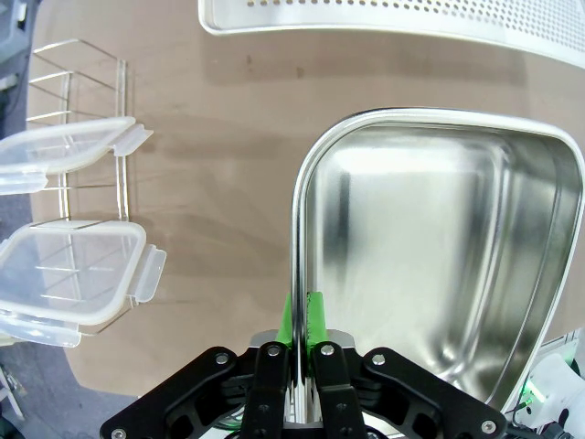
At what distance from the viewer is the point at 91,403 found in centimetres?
135.4

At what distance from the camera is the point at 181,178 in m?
0.358

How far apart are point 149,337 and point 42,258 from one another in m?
0.173

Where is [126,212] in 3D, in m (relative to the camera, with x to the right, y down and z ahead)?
(-0.198, -0.010, 0.360)

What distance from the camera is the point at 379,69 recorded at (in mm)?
346

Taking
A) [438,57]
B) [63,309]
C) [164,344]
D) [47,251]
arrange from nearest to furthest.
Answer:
[63,309] → [47,251] → [438,57] → [164,344]

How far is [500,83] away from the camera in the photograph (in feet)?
1.149

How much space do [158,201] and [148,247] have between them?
0.059 meters

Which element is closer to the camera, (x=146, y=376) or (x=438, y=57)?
(x=438, y=57)

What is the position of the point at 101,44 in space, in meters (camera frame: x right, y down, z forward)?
(-0.242, -0.224, 0.328)

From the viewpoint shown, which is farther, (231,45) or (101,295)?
(231,45)

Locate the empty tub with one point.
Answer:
(430, 265)

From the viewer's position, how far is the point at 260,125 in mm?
353

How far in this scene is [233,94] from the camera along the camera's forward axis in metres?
0.346

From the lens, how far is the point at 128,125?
30.7cm

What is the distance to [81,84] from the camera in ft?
1.098

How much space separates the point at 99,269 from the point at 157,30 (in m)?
0.281

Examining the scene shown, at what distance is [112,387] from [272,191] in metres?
0.375
